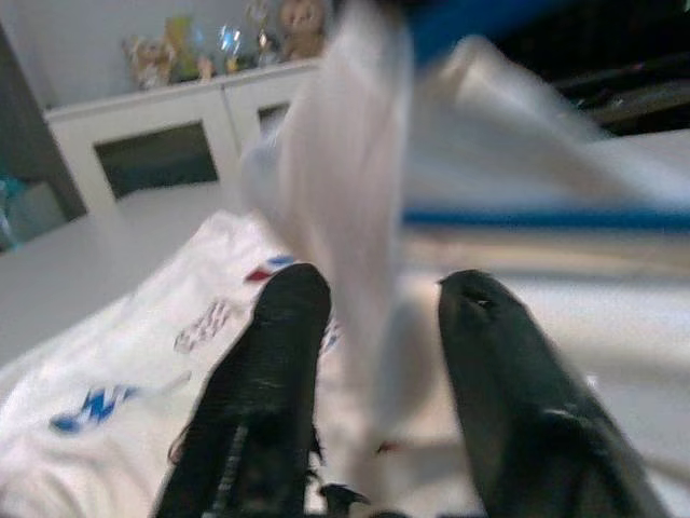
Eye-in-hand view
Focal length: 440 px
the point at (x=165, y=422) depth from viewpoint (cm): 22.9
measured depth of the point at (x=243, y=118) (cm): 106.3
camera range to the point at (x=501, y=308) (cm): 7.8
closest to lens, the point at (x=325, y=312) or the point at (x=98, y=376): point at (x=325, y=312)
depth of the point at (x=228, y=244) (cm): 49.3
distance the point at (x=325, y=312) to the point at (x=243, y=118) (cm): 106.4
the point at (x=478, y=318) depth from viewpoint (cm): 7.8
